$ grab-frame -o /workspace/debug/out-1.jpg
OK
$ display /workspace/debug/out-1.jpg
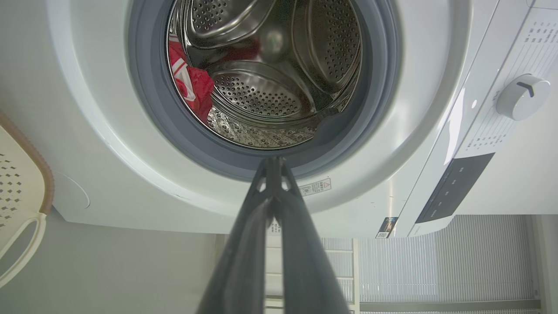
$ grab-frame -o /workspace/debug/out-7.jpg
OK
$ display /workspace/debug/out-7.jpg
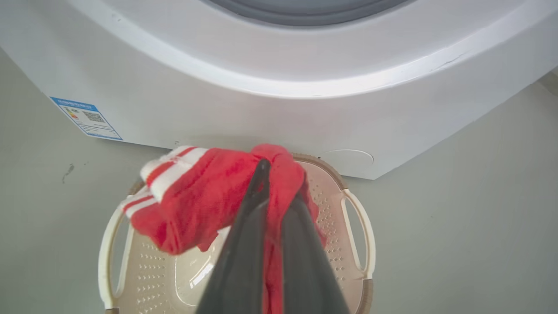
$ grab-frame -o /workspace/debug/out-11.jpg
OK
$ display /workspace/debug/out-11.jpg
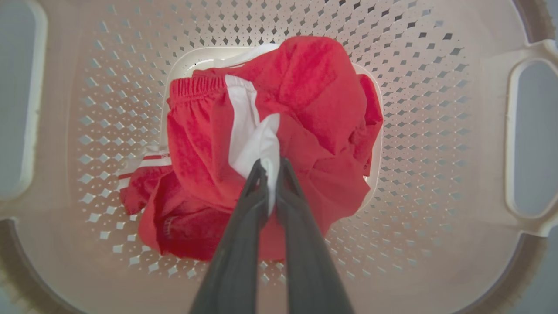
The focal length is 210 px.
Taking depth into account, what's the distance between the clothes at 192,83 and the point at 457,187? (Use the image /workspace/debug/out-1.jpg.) 52.0 centimetres.
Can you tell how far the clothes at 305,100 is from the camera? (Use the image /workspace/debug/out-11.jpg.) 16.3 centimetres.
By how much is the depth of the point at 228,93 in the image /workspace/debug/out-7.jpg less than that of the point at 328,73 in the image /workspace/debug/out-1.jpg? 34.1 centimetres.
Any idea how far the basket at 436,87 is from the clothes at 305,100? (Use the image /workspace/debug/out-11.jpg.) 12.5 centimetres.
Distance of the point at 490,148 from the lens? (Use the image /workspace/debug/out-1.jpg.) 31.9 centimetres.
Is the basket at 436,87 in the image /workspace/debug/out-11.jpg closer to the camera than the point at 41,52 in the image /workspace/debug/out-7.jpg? Yes.
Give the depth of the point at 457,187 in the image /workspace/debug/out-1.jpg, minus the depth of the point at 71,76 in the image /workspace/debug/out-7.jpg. 9.5 centimetres.
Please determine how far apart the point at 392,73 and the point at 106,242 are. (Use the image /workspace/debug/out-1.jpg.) 81.3 centimetres.
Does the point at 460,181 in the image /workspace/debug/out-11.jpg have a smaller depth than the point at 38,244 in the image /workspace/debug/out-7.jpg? Yes.
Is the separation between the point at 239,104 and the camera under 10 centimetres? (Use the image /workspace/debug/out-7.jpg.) No.
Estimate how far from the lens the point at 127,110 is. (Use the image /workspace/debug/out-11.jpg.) 17.7 centimetres.
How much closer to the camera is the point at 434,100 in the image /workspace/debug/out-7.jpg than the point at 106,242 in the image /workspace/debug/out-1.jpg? 36.0 centimetres.
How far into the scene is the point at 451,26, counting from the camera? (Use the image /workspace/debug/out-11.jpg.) 15.7 centimetres.
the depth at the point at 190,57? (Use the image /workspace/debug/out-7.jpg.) 24.5 centimetres.
